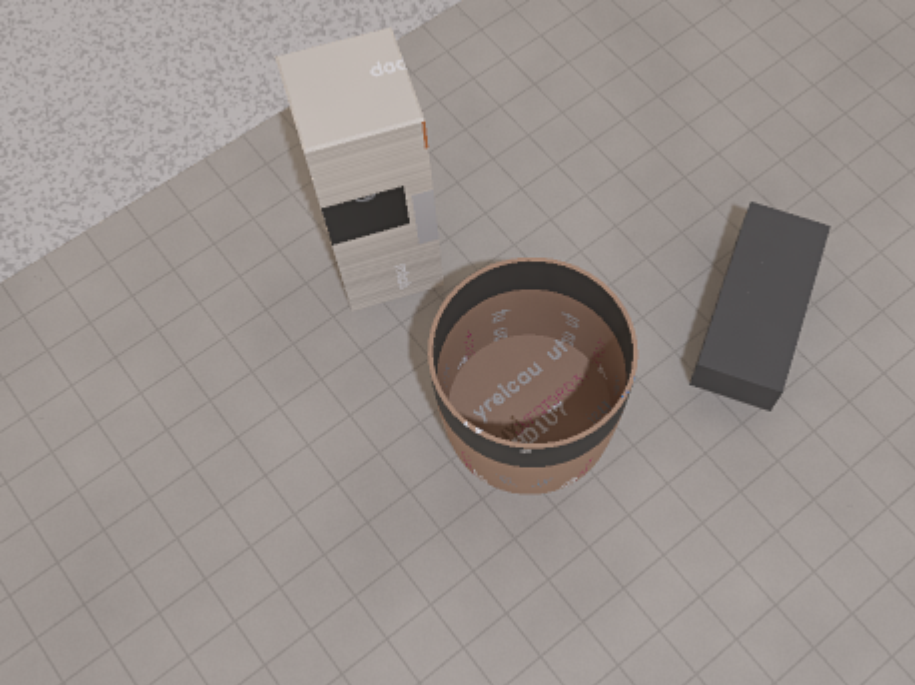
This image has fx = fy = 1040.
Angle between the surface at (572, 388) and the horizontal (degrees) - 0°
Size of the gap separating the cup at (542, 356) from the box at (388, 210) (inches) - 1 inch
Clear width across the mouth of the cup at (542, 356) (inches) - 2 inches
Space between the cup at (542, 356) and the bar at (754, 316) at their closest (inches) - 1 inch
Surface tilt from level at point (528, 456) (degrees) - 89°
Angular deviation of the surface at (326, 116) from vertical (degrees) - 90°
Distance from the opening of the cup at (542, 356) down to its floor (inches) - 2 inches
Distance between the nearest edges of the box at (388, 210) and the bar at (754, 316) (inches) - 4 inches
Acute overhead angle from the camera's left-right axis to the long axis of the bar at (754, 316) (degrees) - 69°
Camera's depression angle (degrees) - 65°
